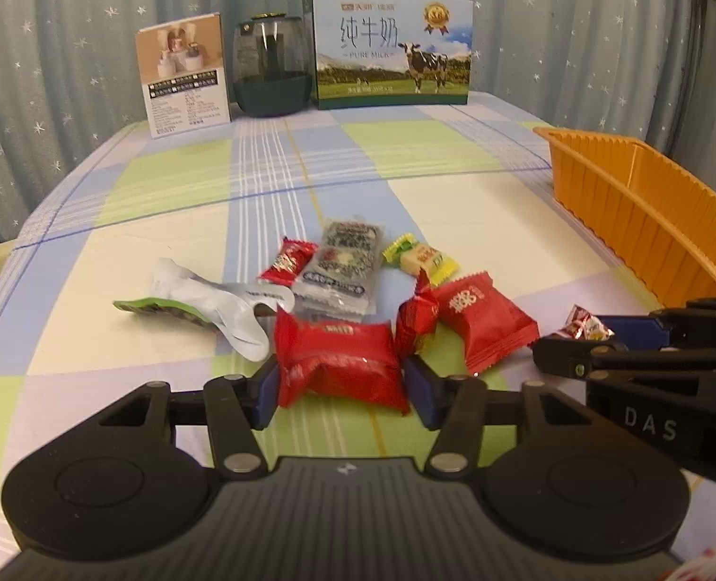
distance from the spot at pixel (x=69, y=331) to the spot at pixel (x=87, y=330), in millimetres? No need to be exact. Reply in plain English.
I get 18 mm.
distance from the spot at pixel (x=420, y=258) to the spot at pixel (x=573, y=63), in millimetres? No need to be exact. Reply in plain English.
I get 1045 mm.
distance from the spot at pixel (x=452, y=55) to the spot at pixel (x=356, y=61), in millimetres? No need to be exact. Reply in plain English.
I get 171 mm.
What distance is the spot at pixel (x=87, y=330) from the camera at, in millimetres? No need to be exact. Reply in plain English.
It's roughly 184 mm from the lens.
